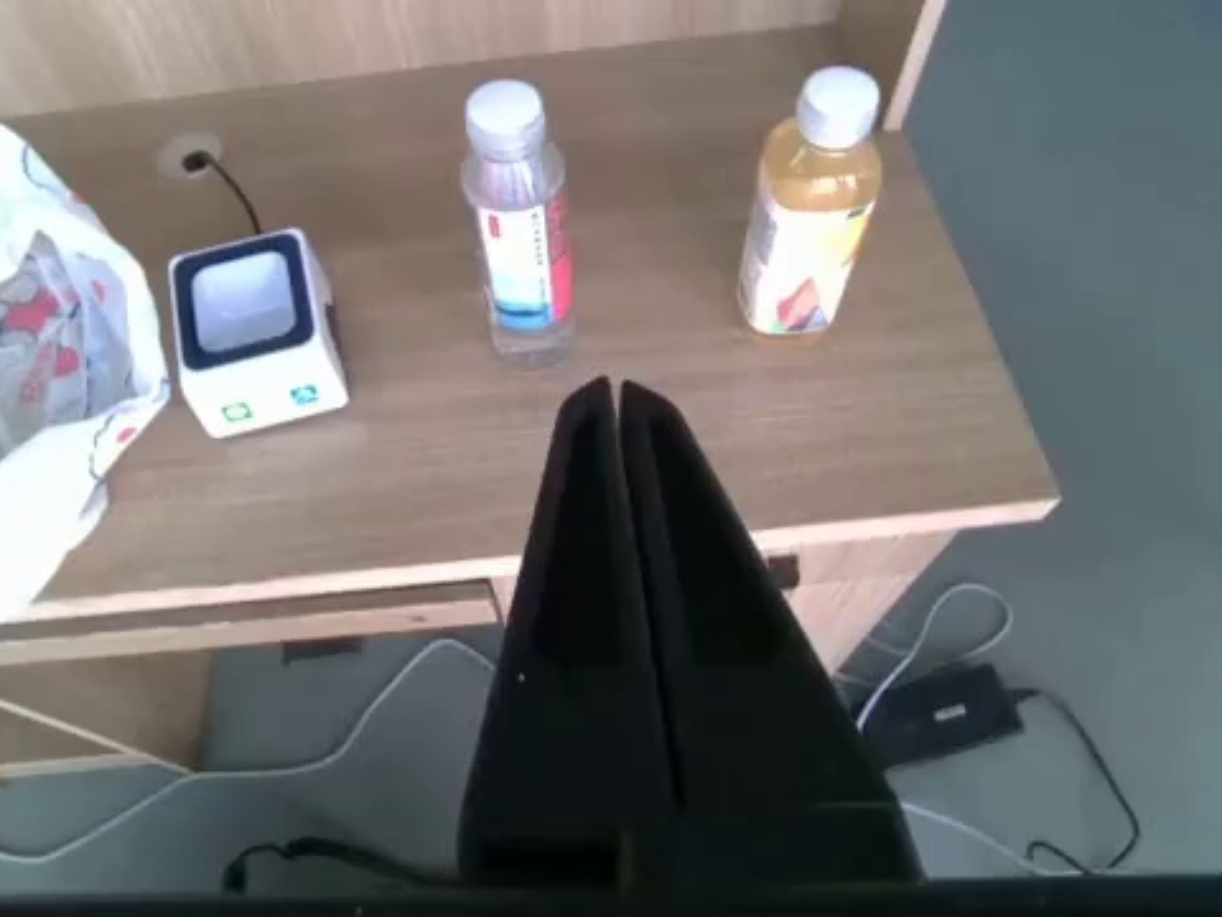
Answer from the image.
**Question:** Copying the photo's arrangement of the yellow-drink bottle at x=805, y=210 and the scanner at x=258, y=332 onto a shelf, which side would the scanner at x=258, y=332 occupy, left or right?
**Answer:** left

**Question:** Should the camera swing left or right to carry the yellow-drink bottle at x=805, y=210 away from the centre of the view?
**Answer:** left

